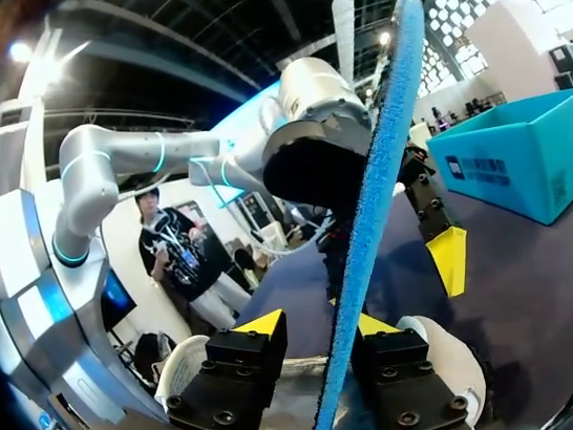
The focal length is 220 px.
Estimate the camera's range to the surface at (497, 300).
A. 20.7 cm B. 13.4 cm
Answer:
B.
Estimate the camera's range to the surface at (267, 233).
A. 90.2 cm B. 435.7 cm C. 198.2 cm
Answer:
B.
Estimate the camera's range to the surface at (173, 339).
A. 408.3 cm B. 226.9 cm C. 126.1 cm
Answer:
B.
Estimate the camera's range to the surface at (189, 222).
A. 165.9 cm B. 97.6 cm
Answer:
A.
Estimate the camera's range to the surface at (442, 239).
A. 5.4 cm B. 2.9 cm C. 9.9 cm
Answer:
C.
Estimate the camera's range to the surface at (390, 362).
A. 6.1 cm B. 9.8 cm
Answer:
A.
